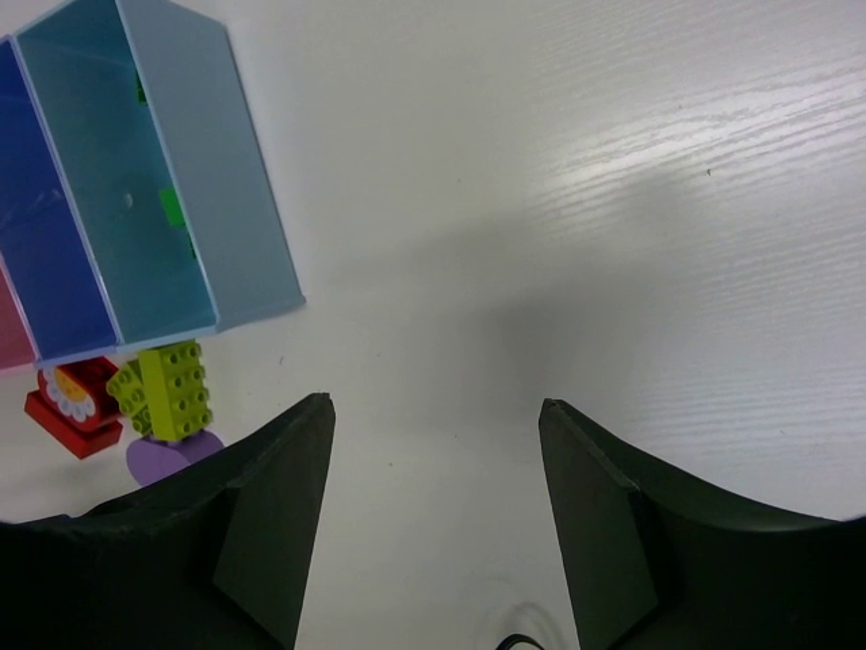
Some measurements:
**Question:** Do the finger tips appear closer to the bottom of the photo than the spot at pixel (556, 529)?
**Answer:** no

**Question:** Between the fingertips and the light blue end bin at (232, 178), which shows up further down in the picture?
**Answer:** the fingertips

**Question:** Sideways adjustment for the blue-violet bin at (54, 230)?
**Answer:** left: 24.3 cm

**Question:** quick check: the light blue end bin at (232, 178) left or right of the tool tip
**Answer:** left

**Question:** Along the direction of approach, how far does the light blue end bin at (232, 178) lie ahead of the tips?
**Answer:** roughly 16.8 cm

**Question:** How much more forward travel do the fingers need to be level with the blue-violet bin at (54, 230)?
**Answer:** roughly 18.9 cm

